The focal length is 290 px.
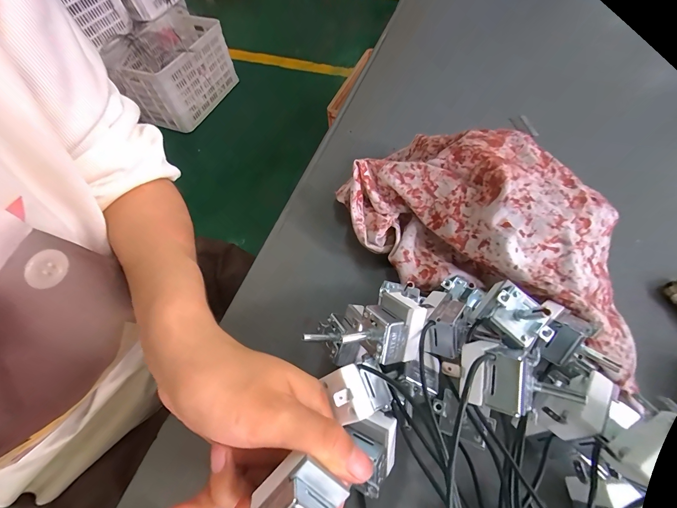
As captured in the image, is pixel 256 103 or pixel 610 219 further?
pixel 256 103

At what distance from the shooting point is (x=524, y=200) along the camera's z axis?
210 millimetres

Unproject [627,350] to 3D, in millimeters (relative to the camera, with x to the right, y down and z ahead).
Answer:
(197, 65, 196)

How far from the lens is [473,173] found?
0.236 metres

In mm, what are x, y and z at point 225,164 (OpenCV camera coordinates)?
(-837, -669, 2136)

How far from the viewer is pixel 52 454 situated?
0.270 m

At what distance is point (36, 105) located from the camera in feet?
0.555

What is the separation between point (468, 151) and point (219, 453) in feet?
0.842

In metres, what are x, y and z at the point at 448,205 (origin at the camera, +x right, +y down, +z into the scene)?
(0.091, -0.040, 0.238)

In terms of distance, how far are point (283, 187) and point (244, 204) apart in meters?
0.340

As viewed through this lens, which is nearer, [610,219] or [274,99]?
[610,219]

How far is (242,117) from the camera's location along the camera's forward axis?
2.010 meters

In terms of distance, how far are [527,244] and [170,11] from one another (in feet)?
6.762

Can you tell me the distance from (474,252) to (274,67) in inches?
82.37

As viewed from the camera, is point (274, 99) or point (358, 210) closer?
point (358, 210)

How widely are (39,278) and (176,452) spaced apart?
0.471ft

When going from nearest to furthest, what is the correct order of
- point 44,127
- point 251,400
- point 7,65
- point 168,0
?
point 251,400, point 7,65, point 44,127, point 168,0

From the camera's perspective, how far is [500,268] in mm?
218

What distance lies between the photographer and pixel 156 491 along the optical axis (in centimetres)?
19.3

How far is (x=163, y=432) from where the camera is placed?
207mm

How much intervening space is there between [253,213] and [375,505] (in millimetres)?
2180

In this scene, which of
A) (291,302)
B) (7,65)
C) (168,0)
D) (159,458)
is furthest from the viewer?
(168,0)

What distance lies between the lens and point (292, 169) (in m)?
2.067
